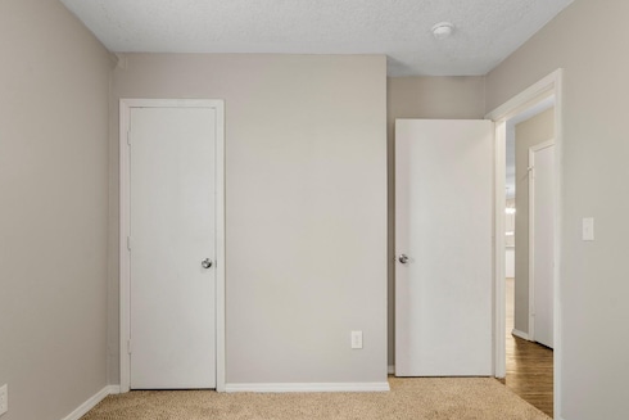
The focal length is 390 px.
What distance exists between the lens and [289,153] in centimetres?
280

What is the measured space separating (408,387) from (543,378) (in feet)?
3.67

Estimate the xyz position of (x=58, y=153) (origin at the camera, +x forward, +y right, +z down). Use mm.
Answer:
(2175, -1415, -307)

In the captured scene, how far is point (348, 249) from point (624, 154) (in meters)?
1.61

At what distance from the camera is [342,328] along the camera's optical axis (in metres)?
2.75

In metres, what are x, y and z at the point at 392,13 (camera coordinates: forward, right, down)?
(2.34, 0.45, -1.12)

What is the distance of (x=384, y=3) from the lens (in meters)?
2.24

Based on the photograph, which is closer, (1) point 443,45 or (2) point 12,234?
(2) point 12,234

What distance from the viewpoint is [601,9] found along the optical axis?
6.58 feet

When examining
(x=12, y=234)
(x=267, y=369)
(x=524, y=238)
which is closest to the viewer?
(x=12, y=234)

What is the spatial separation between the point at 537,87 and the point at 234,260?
226 cm

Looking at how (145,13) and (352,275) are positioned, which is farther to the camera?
(352,275)

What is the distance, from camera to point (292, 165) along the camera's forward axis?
2800 millimetres

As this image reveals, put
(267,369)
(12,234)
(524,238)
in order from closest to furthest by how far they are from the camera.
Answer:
(12,234), (267,369), (524,238)

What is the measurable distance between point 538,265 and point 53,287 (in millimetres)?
4242

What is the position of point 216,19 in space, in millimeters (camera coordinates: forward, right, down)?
(2394, -583, -1121)

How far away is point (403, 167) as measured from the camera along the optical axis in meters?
3.06

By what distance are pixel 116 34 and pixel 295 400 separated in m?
2.64

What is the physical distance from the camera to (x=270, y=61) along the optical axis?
2.84 metres

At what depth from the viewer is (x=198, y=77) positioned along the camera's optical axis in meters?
2.82

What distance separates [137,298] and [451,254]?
233cm

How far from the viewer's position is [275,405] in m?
2.46
